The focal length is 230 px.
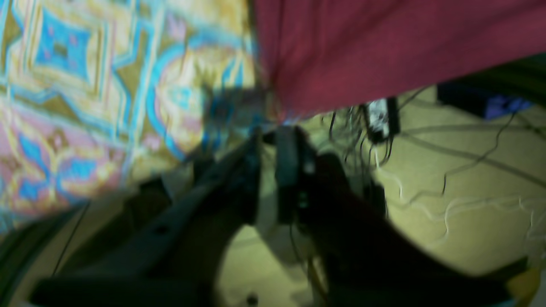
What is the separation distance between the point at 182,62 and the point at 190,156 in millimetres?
60

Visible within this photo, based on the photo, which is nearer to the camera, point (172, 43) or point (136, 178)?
point (172, 43)

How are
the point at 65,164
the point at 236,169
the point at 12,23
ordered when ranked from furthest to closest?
the point at 65,164 > the point at 12,23 > the point at 236,169

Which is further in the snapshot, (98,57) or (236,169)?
(98,57)

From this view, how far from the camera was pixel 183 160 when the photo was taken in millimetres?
159

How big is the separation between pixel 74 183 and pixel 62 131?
4.0 centimetres

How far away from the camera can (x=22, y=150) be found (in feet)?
0.498

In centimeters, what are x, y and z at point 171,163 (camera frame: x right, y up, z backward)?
(-7.3, -0.6, -15.9)

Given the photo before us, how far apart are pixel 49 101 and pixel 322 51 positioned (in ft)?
0.540

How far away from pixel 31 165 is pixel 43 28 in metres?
0.095

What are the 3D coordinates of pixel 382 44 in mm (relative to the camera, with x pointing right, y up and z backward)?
(57, 61, -125)

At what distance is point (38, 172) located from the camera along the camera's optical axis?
0.160 m

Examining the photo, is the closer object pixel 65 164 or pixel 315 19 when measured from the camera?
pixel 315 19

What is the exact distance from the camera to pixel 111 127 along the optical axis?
146mm

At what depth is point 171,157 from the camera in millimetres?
157

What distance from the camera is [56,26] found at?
120 millimetres

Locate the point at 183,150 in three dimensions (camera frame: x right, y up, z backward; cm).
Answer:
(-6.3, 0.3, -15.5)

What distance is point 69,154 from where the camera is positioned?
0.507 feet

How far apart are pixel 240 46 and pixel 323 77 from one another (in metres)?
0.049

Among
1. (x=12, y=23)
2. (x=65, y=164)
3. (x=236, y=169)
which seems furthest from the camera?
(x=65, y=164)

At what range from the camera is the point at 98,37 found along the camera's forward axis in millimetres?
123

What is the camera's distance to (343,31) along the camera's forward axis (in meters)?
0.123

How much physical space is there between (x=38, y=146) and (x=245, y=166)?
0.158 metres
